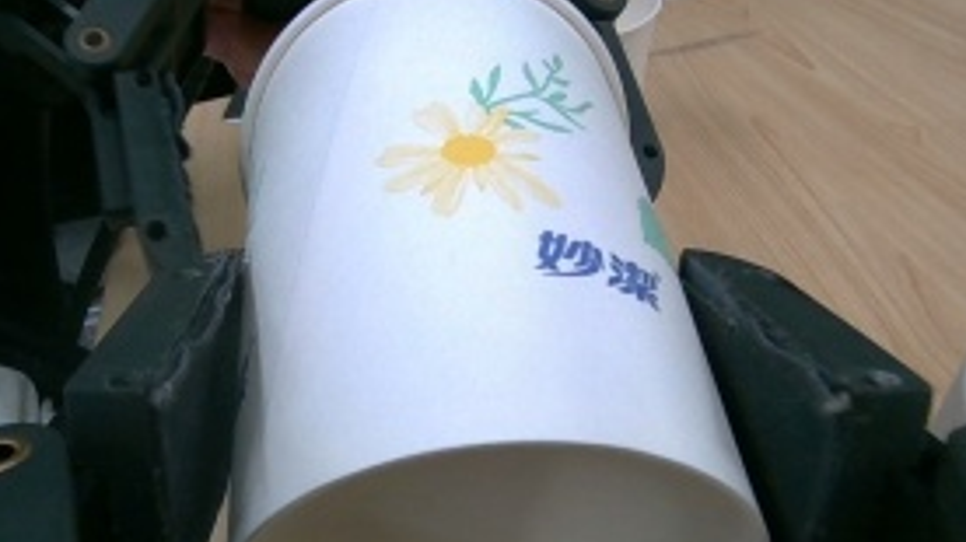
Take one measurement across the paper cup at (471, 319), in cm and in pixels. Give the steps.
True size ≈ 4.5 cm
Opposite edges: (253, 319), (687, 319)
Size in the image = 687 − 253 = 434 px
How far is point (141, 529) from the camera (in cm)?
6.6
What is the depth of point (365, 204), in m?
0.081
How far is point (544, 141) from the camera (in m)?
0.086
